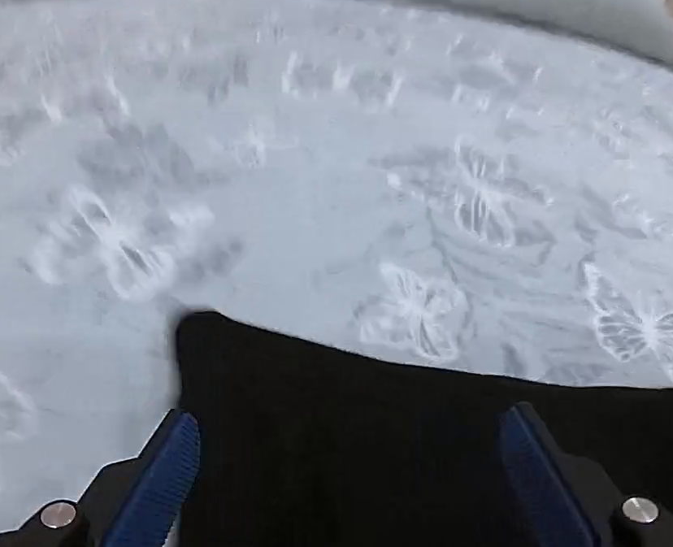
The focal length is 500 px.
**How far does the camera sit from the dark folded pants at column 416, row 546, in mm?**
179 millimetres

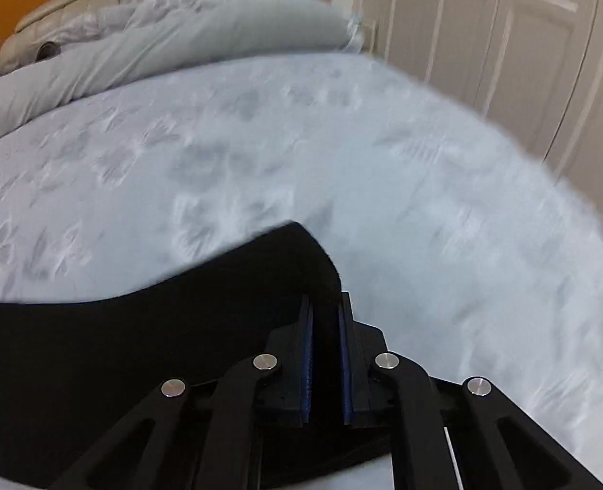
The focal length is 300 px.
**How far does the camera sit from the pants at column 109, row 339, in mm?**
155 millimetres

